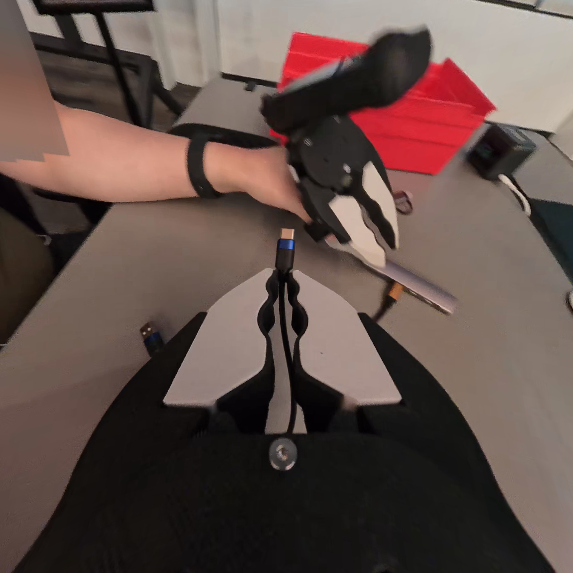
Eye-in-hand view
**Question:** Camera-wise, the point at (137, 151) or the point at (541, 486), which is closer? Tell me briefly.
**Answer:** That would be the point at (541, 486).

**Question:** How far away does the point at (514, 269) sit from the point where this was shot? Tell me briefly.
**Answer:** 0.305 m from the camera.

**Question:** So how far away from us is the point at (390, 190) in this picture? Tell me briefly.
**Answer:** About 0.243 m.

